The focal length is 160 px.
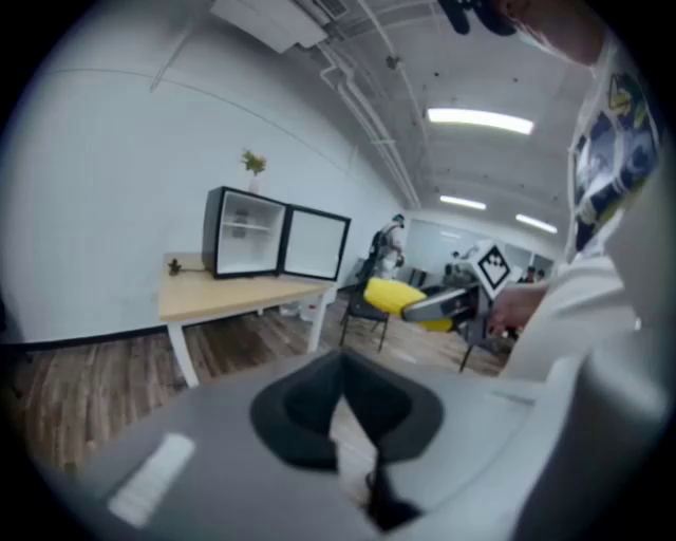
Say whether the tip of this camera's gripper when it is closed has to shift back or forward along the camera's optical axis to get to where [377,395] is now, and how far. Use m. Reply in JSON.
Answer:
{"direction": "back", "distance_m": 0.039}

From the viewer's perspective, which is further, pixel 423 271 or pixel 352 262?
pixel 423 271

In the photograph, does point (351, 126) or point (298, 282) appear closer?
point (298, 282)

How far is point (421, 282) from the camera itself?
486.2cm

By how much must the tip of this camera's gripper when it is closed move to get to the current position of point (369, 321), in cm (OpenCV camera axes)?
(42.6, 68.6, 211.9)

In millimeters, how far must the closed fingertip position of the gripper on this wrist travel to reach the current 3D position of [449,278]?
231

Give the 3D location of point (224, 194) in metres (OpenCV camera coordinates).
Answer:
(-0.545, -0.362, 0.618)

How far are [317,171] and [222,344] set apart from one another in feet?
7.26

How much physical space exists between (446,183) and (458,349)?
14.793 ft

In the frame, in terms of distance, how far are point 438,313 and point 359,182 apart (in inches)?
119.11

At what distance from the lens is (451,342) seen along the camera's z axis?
6.554 feet

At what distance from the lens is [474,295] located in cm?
18.8

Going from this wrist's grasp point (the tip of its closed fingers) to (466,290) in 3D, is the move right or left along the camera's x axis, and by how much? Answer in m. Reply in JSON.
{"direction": "right", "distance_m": 0.176}

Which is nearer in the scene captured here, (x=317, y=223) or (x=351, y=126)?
(x=317, y=223)

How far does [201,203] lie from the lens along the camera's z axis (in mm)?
995

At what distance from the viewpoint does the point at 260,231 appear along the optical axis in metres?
1.05

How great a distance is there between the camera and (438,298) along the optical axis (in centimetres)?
20.4

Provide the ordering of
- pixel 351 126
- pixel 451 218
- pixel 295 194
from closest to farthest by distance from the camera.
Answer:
pixel 295 194 < pixel 351 126 < pixel 451 218

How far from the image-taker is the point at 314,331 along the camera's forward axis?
121.7cm

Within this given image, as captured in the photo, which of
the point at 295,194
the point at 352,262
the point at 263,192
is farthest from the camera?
the point at 352,262

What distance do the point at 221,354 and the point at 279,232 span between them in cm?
108.7

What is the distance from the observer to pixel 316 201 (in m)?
2.02

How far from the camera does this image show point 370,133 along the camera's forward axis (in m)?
1.93

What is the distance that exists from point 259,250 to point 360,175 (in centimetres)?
246.3

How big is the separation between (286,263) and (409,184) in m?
3.76

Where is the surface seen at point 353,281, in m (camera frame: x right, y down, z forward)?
(0.305, 0.232, 3.428)

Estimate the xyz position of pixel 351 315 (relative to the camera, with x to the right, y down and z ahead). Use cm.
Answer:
(12.0, 44.8, 156.0)
